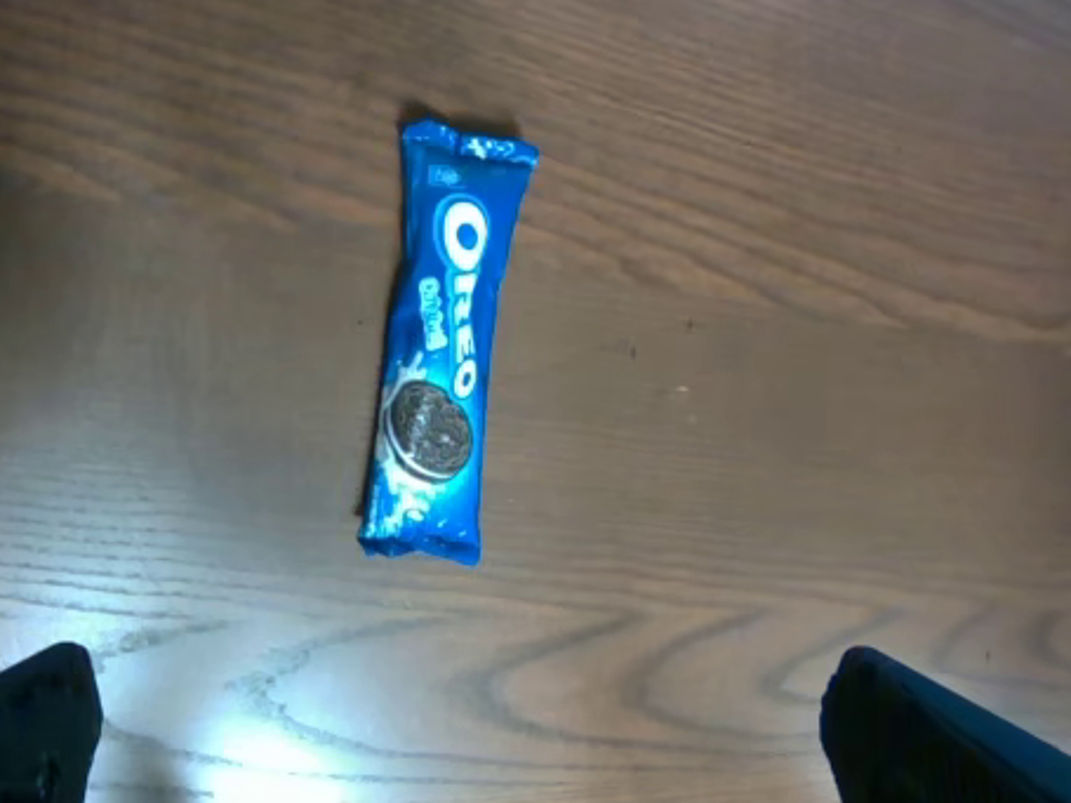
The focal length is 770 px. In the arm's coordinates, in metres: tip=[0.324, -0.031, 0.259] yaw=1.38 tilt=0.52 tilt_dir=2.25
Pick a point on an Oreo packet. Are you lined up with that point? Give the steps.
Oreo packet: at (467, 170)
Where the gripper would land: (248, 454)
Gap right in the picture ≈ 0.092 m
Gap up in the picture ≈ 0.129 m
Picture right, in the arm's axes = (cos(yaw), sin(yaw)) = (cos(1.38), sin(1.38)) = (0.190, 0.982)
Picture up, in the arm's axes = (-sin(yaw), cos(yaw)) = (-0.982, 0.190)
Move = gap right × picture right + gap up × picture up = 0.092 × (0.190, 0.982) + 0.129 × (-0.982, 0.190) = (-0.109, 0.115) m
Target = tip + move = (0.324, -0.031) + (-0.109, 0.115) = (0.215, 0.084) m
Length of the move = √((-0.109)² + 0.115²) = 0.158 m
Lined up (within 0.02 m)? 0.158 ≥ 0.02, so no
